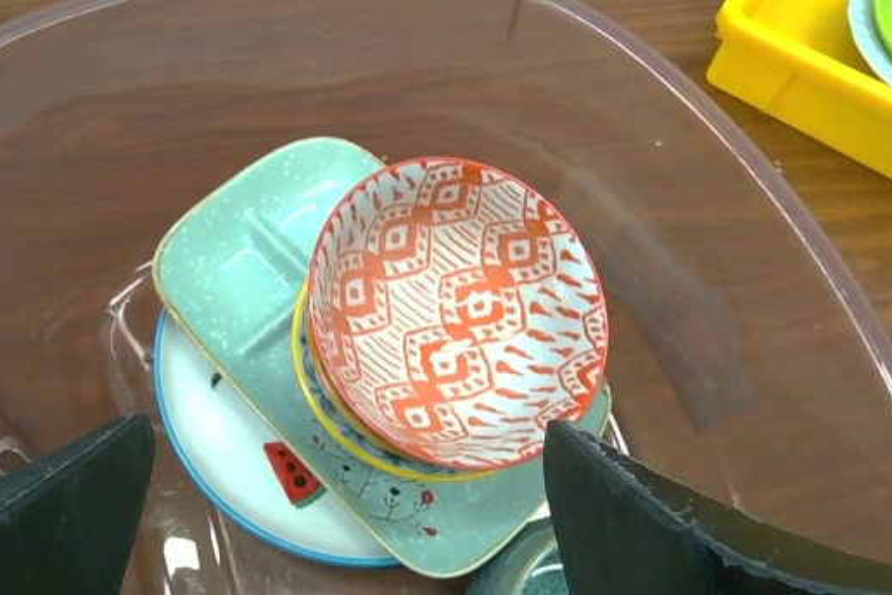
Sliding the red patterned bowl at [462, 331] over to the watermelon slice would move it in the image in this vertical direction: down.
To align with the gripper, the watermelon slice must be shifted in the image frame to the right.
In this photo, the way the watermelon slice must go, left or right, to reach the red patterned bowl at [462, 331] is right.
